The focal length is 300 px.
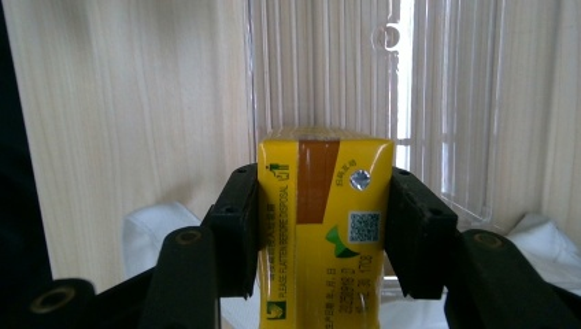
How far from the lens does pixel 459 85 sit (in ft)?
0.636

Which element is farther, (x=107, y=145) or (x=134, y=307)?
(x=107, y=145)

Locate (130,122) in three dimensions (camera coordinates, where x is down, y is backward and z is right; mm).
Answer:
(-28, -200, -108)

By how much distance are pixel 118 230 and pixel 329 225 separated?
185 millimetres

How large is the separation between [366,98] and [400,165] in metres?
0.051

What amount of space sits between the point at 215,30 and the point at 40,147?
0.145 m

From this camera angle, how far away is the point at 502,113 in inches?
7.71

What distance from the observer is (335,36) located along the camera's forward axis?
19.1 cm

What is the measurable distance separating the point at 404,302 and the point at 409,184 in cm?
14.5

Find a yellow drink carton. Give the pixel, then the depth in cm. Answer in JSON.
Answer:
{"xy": [326, 232], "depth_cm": 8.5}

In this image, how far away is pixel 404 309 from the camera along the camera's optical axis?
193mm

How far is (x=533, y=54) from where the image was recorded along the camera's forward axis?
19.1 cm

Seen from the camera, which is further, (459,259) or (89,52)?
(89,52)

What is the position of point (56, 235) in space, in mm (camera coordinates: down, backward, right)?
(50, -210, -166)

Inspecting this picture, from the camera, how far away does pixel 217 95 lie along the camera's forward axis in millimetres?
197

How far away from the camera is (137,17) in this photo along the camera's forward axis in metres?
0.191

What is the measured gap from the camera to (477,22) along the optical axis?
18.9 cm
